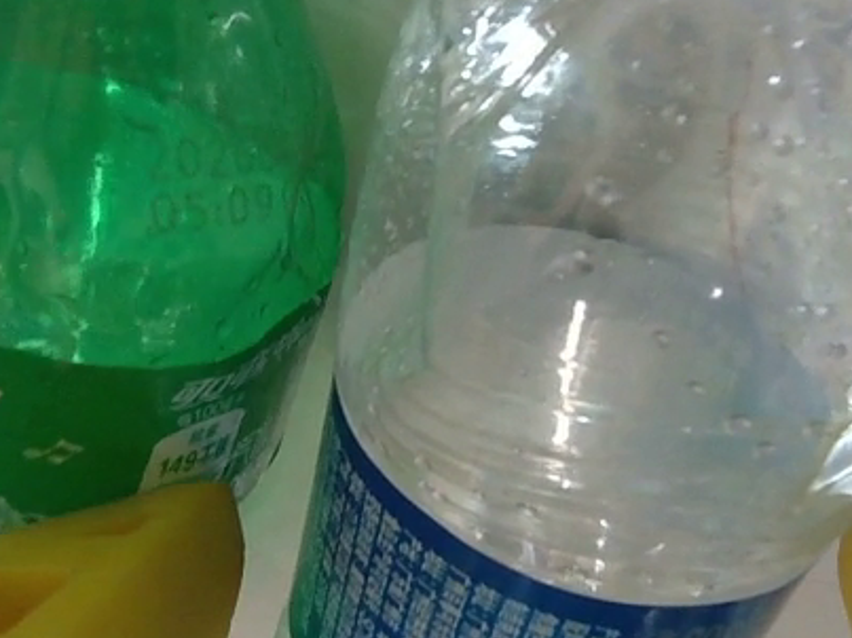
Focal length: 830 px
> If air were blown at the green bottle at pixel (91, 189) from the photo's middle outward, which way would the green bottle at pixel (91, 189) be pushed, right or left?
left
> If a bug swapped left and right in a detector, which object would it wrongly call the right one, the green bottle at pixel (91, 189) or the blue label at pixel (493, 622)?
the green bottle
